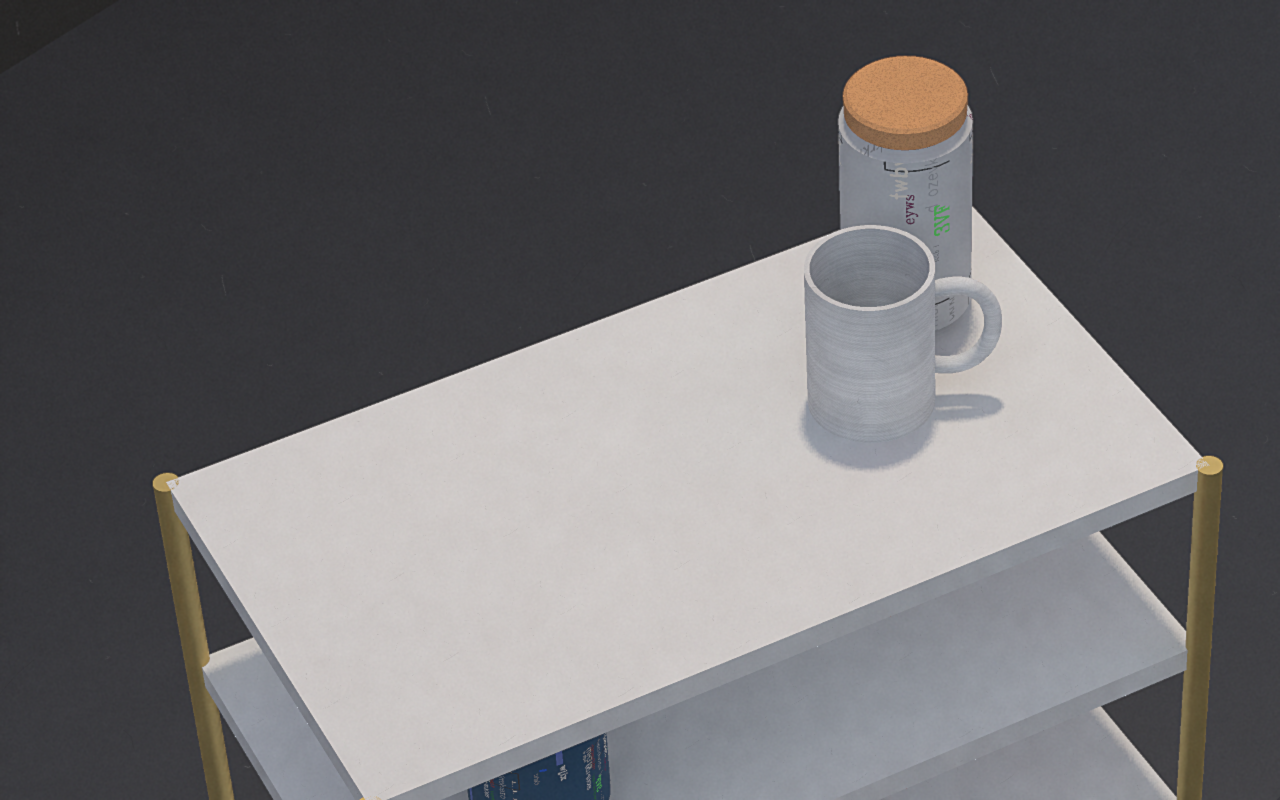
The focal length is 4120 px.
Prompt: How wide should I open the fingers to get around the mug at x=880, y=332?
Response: 0.1 metres.

